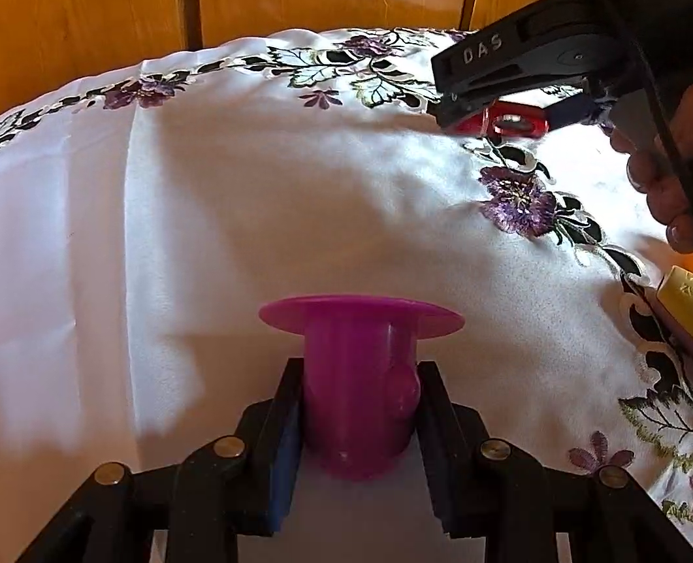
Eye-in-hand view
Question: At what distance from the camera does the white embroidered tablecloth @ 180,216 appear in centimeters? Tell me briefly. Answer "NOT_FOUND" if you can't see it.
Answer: The camera sees the white embroidered tablecloth @ 180,216 at a depth of 16.7 cm.

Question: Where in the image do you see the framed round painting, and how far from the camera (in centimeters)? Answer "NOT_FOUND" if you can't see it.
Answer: NOT_FOUND

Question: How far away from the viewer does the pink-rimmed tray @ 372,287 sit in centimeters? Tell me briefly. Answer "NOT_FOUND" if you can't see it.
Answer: NOT_FOUND

